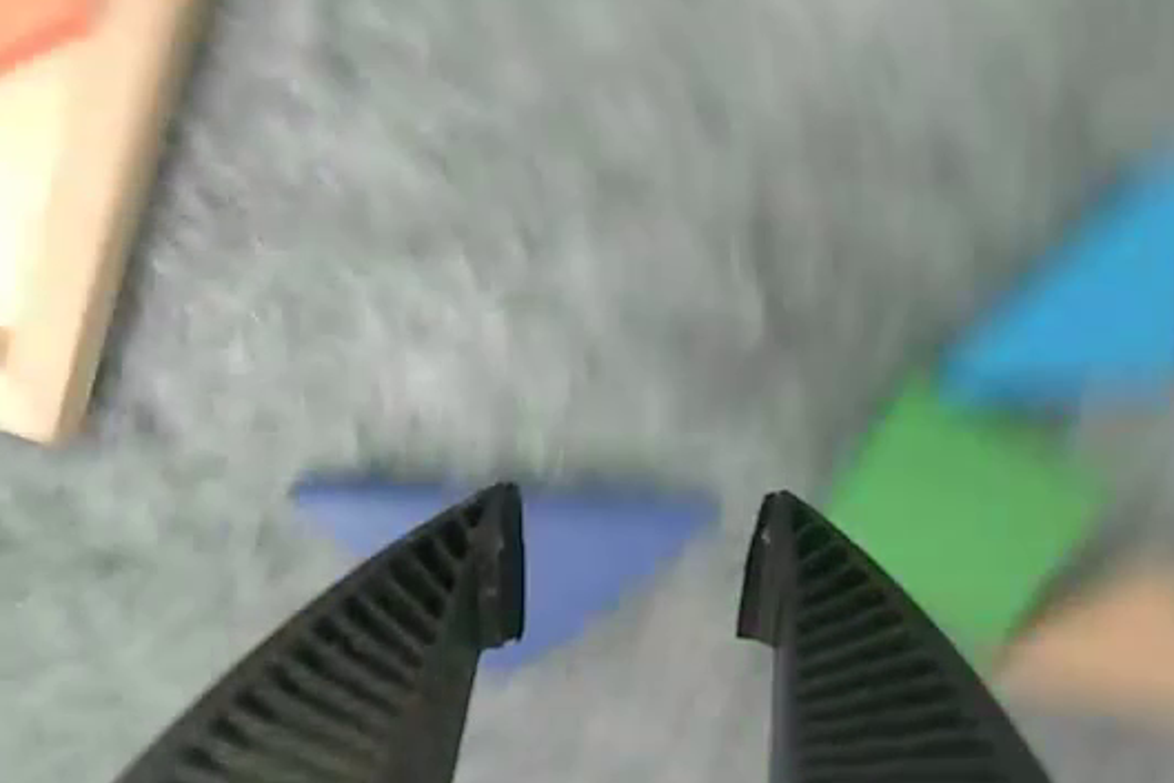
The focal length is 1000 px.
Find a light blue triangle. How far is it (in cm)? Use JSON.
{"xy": [1084, 304], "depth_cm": 14.9}
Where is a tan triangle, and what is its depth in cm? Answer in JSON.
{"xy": [1128, 639], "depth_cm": 16.4}
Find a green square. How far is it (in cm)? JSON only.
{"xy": [962, 506], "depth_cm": 15.7}
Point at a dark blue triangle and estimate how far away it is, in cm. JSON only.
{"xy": [589, 548], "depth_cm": 16.7}
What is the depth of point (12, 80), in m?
0.15
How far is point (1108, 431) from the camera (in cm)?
16.1
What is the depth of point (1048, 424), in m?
0.16
